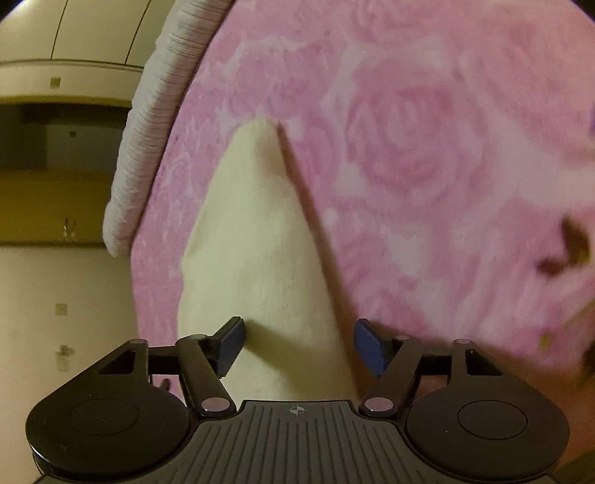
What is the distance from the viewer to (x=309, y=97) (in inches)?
8.74

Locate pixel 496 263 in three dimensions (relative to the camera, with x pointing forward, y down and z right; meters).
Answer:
(0.107, -0.001, 0.096)

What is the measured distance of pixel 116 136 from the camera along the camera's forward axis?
7.534 feet

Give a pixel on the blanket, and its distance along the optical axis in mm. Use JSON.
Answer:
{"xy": [427, 167], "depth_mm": 135}

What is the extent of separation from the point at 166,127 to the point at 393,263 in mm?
680

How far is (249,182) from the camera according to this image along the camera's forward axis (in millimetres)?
220

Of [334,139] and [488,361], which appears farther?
[334,139]

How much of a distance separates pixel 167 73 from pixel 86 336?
169.3 centimetres

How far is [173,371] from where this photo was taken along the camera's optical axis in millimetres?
87

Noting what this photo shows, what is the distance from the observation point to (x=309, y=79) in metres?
0.23

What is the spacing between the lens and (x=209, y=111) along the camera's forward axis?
42.0 cm

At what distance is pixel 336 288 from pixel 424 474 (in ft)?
0.50

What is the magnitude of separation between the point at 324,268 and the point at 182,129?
522mm

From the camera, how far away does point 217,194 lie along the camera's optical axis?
0.799 feet

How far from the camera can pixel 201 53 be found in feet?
1.52

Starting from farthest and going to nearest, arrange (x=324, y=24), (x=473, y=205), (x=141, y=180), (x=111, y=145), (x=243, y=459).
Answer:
(x=111, y=145) > (x=141, y=180) > (x=324, y=24) > (x=473, y=205) > (x=243, y=459)

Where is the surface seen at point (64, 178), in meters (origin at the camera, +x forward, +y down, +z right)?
(1.668, -0.720, -1.884)

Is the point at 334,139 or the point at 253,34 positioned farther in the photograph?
the point at 253,34
